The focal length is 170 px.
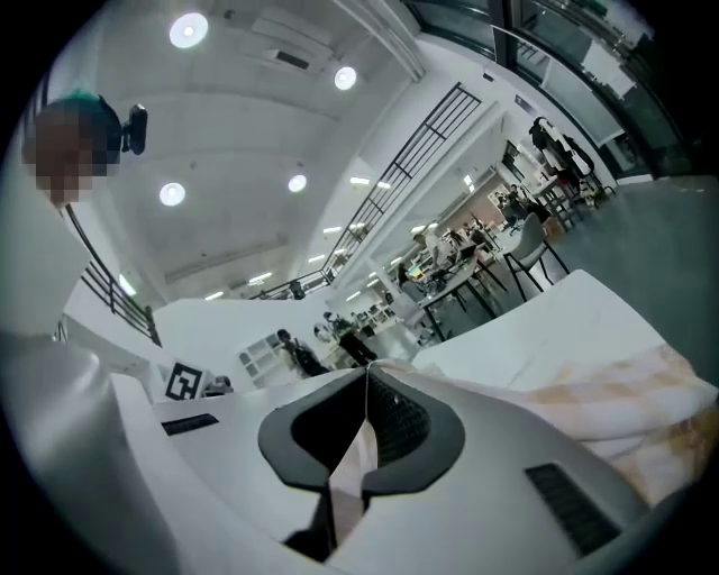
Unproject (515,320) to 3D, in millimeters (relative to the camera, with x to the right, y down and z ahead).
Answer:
(446, 106, 416)

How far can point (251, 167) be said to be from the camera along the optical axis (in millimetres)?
3368

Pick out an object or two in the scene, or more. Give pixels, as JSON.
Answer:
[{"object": "cloth", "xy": [640, 403]}]

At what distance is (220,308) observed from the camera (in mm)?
2824

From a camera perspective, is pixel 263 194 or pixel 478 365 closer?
pixel 478 365

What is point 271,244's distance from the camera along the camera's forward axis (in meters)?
6.21

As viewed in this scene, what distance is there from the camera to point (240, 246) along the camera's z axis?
5.19 m

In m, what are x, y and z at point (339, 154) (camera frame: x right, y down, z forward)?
(-0.851, -3.833, 4.150)

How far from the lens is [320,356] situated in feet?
12.15

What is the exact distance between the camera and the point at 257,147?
3038 mm

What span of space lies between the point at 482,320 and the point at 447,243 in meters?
1.08

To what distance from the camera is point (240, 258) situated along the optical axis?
5.58 m

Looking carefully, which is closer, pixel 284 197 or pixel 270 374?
pixel 270 374

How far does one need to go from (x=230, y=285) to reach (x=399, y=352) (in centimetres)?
748.2

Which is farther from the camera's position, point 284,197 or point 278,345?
point 284,197

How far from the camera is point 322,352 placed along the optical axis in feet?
12.55

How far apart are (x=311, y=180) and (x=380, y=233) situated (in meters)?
3.02

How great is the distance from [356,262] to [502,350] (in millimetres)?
5217
